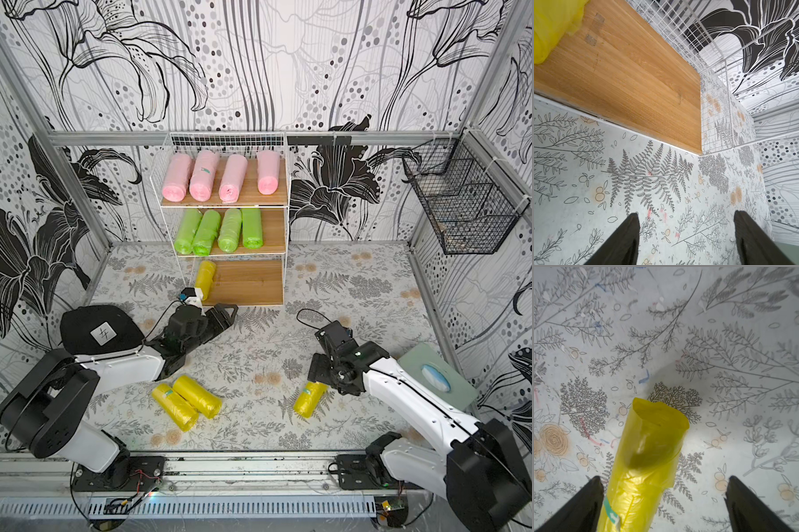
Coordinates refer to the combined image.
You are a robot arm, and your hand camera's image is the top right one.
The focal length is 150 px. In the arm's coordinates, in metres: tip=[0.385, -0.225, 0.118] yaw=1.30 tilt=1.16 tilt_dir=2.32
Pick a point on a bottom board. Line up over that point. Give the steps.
Bottom board: pixel (632, 80)
Going straight down, the gripper lands at: (608, 213)
Offset right in the image ≈ -0.007 m (as if seen from straight overhead; perspective puts the point's pixel right of the landing spot)
Offset up in the image ≈ 0.155 m
Image right, in the arm's axes = (cos(yaw), sin(yaw)) = (cos(1.30), sin(1.30)) = (0.267, 0.964)
Image up, in the arm's axes = (-sin(yaw), cos(yaw)) = (-0.964, 0.267)
Move = offset right * image right + offset up * image up = -0.007 * (0.267, 0.964) + 0.155 * (-0.964, 0.267) = (-0.151, 0.035) m
Goal = tip + move = (0.385, -0.225) + (-0.151, 0.035) = (0.234, -0.190) m
Distance to move = sqrt((-0.151)^2 + 0.035^2) = 0.155 m
Already lined up (within 0.02 m)? 0.155 >= 0.02, so no
